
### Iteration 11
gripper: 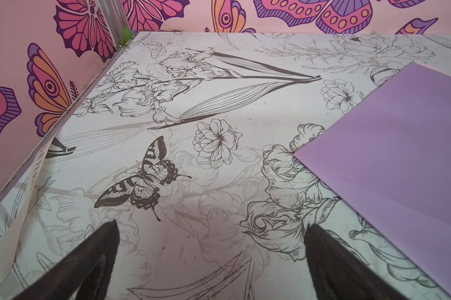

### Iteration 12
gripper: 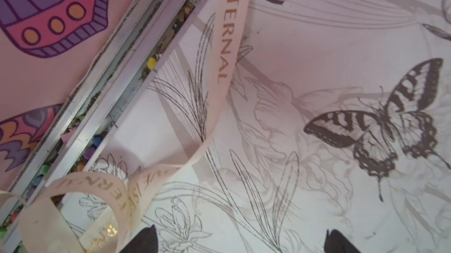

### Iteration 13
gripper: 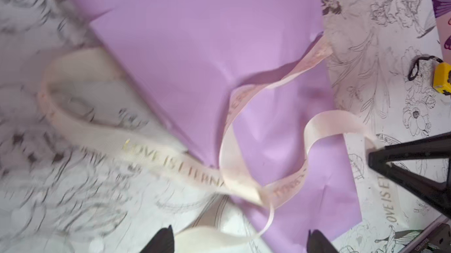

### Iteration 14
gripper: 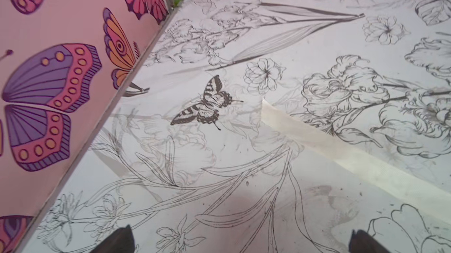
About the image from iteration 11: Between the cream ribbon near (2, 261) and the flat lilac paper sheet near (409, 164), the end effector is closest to the cream ribbon.
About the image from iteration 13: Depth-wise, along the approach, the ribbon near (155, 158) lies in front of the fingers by 4.4 inches.
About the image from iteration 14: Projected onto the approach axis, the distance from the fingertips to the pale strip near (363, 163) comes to 4.0 inches.
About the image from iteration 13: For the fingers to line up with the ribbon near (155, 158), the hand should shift 3.1 inches to the left.
